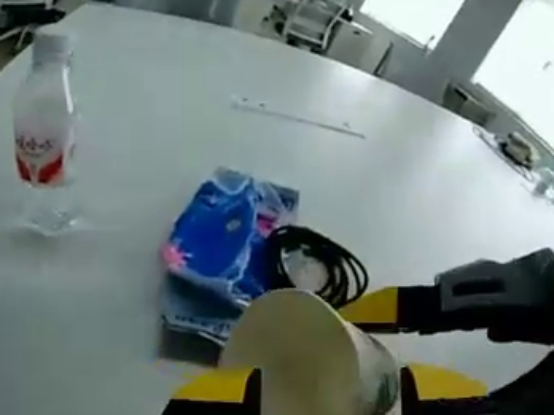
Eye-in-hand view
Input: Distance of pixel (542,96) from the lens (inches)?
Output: 78 inches
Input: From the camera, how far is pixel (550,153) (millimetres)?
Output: 1874 millimetres
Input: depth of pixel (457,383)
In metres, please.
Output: 0.07 metres
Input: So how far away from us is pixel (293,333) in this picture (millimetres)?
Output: 118 millimetres
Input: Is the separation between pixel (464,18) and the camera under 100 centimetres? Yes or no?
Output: no
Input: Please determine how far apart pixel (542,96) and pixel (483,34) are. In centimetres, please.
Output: 89 centimetres
